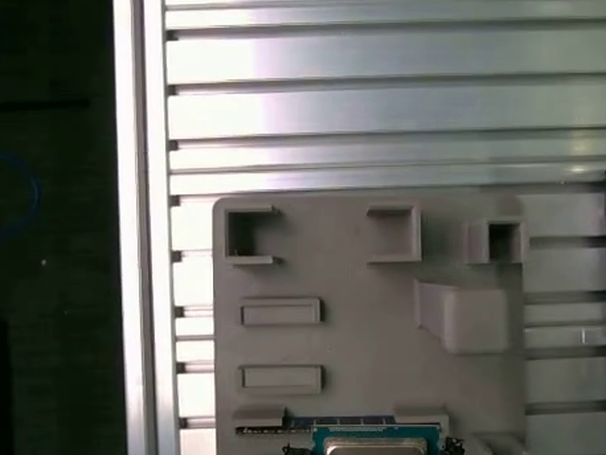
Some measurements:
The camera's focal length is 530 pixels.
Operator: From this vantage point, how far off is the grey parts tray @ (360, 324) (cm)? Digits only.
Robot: 36.0
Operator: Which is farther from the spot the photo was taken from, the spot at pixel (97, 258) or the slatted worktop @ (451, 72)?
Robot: spot at pixel (97, 258)
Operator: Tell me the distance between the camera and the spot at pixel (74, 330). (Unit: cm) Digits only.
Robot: 124.4
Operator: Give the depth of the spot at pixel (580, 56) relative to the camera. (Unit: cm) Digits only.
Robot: 37.2
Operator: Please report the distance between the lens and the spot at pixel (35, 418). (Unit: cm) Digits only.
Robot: 123.1
